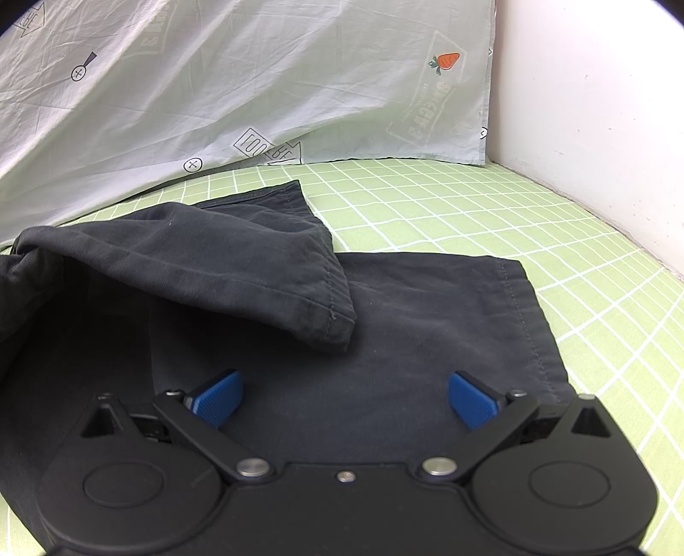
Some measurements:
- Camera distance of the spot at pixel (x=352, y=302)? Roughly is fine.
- 182 mm
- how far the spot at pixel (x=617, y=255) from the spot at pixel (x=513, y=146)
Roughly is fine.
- 314 mm
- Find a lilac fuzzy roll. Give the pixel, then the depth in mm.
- Lilac fuzzy roll not found
